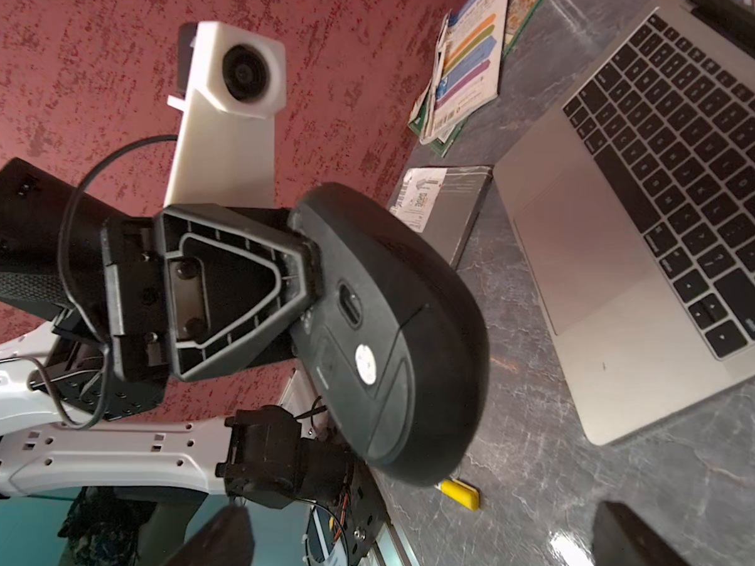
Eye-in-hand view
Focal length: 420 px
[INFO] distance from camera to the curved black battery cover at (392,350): 4 inches
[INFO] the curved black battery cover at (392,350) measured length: 3 inches
